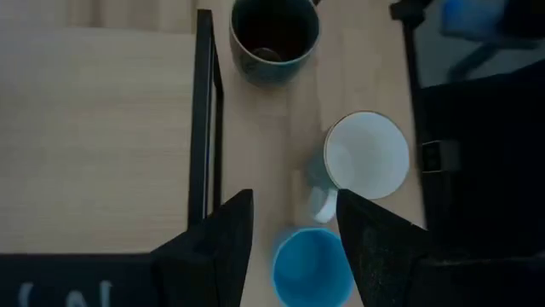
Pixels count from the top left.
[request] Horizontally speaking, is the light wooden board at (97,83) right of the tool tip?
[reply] no
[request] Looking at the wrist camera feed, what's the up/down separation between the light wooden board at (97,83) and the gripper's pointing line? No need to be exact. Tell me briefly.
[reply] Target offset 3 centimeters up.
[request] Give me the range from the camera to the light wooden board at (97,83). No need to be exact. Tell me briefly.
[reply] 22 centimeters.
